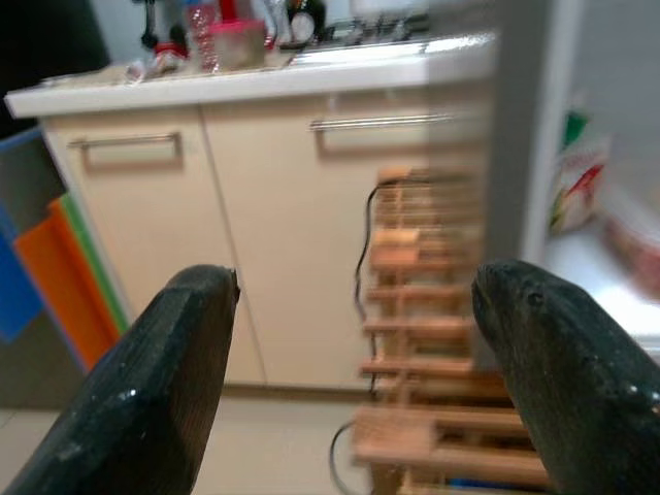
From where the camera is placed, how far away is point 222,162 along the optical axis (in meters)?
0.732

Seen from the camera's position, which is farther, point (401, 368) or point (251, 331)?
point (251, 331)

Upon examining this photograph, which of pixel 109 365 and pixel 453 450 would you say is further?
pixel 453 450

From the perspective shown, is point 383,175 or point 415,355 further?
point 383,175

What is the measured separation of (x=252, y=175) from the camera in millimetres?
732

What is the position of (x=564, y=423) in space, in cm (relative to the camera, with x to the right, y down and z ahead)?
(3.9, 3.0, 6.9)

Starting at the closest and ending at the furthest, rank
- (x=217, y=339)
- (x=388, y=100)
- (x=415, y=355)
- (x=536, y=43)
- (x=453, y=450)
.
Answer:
(x=217, y=339), (x=536, y=43), (x=453, y=450), (x=415, y=355), (x=388, y=100)

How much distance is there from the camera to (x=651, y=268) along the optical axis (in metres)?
0.268

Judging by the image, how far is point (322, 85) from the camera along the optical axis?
630 mm

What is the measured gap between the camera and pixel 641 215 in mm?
273

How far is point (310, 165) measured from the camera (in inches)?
27.56

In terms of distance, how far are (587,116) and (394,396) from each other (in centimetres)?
24.8

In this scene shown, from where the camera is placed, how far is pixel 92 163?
0.784m

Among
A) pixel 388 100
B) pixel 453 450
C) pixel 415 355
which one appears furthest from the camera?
pixel 388 100

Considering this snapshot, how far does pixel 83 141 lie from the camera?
2.489 feet

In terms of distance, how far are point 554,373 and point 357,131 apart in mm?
621

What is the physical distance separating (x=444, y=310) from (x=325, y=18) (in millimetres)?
865

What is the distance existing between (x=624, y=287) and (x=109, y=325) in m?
0.999

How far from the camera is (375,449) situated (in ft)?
0.808

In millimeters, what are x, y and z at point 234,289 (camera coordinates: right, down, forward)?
(-23, 11, 100)

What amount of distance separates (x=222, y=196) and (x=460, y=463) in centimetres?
63.1

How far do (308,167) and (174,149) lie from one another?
24.6 centimetres

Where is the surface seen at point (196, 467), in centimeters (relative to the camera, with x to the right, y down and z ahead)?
(-2.4, 4.0, 7.4)
